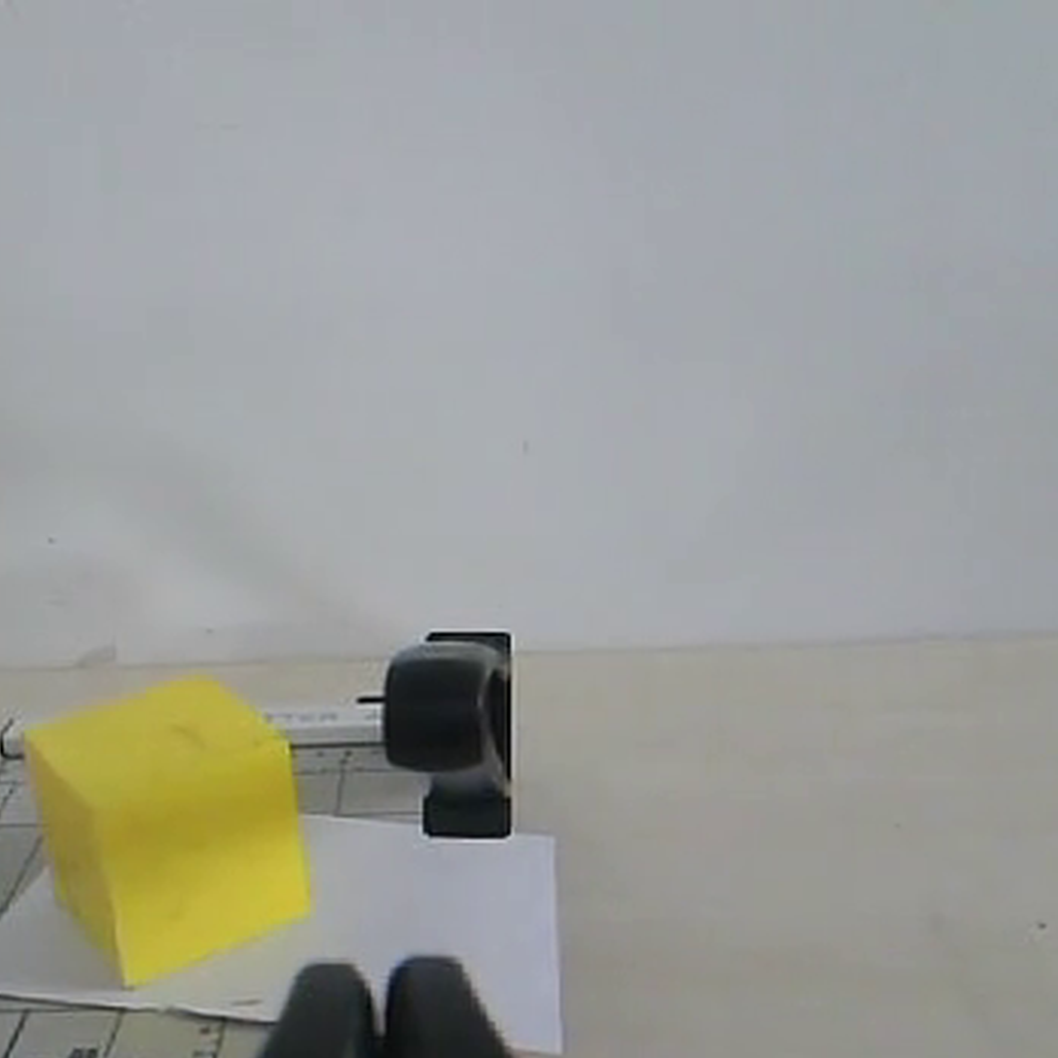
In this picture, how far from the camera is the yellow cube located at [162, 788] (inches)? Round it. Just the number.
17
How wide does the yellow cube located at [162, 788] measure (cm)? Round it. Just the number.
8
